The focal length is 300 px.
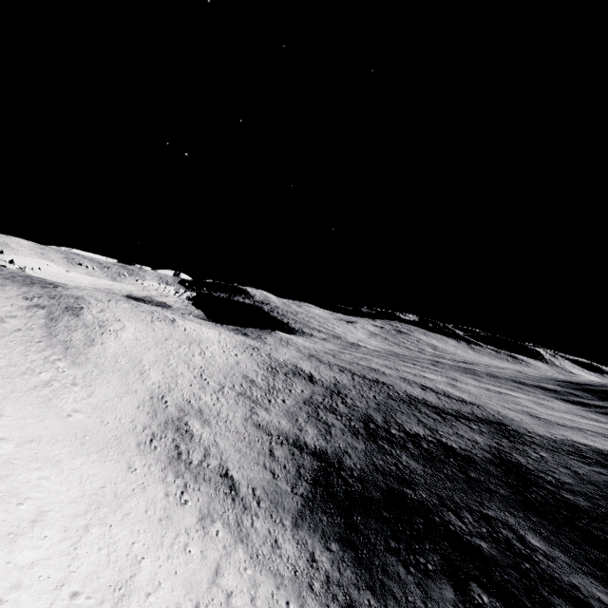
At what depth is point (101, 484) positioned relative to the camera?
2634cm

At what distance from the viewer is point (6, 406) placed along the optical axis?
1093 inches

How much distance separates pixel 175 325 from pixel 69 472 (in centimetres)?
4547

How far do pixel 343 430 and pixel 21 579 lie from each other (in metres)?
43.2

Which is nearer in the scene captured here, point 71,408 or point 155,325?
point 71,408

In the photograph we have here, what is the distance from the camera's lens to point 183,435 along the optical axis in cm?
3866

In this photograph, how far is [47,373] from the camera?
116 feet

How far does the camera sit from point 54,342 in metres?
41.1

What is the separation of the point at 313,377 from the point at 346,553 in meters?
46.3

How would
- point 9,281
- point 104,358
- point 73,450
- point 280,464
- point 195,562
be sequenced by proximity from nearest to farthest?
point 195,562
point 73,450
point 280,464
point 104,358
point 9,281

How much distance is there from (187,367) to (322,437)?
2680 cm

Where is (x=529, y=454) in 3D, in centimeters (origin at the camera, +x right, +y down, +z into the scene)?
(3908, 2608, 5266)

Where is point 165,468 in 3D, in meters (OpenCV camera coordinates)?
(-14.91, 17.77, 32.78)

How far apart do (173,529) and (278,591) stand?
390 inches

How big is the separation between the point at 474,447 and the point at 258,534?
41699 mm

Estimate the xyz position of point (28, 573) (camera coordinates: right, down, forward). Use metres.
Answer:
(-14.56, 14.26, 16.09)

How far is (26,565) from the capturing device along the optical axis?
53.8 ft

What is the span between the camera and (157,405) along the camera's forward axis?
137 ft

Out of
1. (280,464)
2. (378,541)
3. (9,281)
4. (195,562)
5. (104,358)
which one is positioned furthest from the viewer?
(9,281)

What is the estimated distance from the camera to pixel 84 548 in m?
19.6

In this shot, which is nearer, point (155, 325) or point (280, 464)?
point (280, 464)

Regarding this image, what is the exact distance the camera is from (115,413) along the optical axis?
36219 millimetres

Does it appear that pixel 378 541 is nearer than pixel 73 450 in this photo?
No
